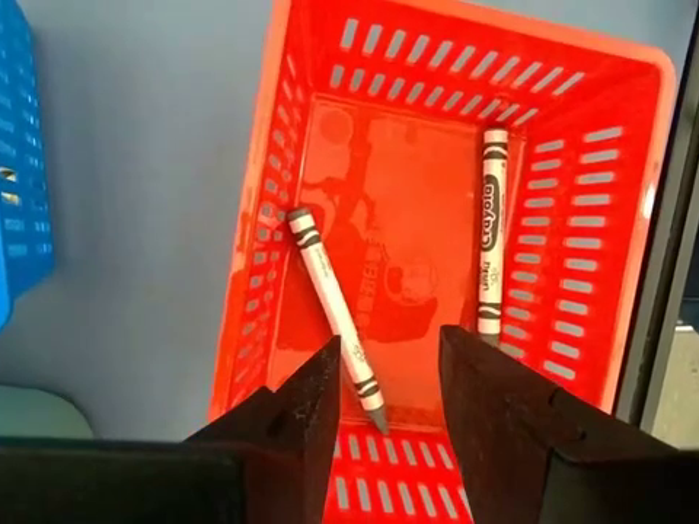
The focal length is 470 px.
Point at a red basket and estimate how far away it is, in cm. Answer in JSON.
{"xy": [615, 219], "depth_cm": 14.2}
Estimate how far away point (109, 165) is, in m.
0.17
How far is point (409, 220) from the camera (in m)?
0.18
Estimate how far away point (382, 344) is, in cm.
18.4
